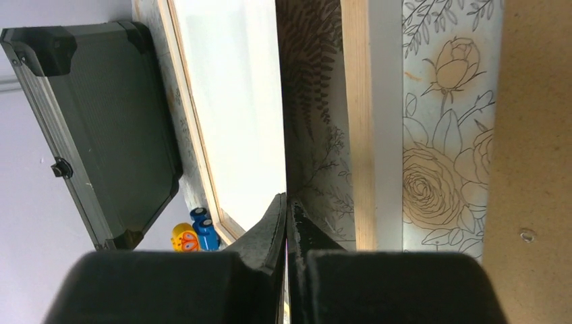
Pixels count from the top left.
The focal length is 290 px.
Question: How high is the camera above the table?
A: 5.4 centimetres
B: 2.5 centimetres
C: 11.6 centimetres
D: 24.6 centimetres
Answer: C

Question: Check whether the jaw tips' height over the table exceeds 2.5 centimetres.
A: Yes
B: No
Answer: A

